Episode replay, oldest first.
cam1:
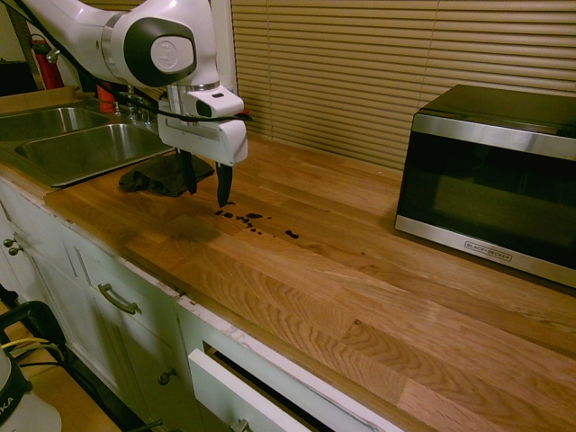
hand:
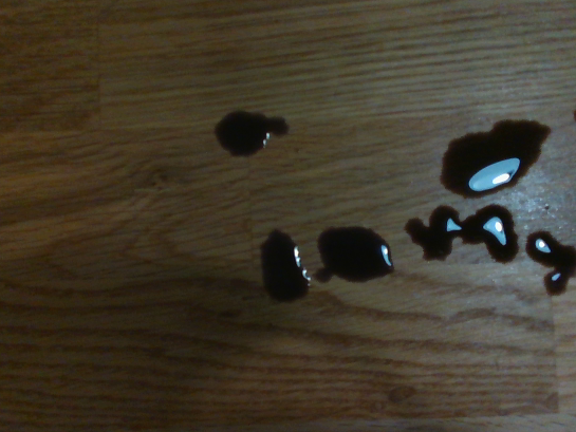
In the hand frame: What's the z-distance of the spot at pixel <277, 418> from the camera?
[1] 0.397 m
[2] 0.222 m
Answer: 2
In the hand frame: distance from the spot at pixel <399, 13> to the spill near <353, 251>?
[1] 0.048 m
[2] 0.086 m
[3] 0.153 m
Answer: 2
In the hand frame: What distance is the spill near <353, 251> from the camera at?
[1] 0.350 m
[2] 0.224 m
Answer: 2
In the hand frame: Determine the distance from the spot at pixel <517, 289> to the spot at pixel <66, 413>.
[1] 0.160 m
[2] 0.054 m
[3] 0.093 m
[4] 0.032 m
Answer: 1
